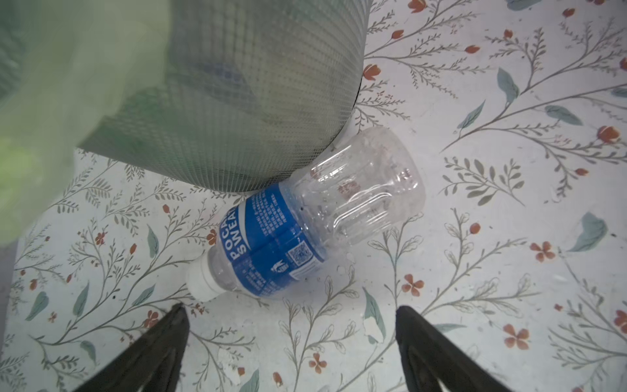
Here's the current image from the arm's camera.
Input: Is the gripper opening of 23 millimetres too narrow to fit around the blue label at pixel <273, 256>?
a: Yes
b: No
Output: a
Input: Depth from the camera, the blue label at pixel <273, 256> as reference: is the Pocari Sweat bottle at pixel <358, 191> farther or closer?
a: closer
b: farther
Output: b
Input: Is the blue label at pixel <273, 256> down or up from the Pocari Sweat bottle at pixel <358, 191>, going by the image?
a: down
b: up
Output: a
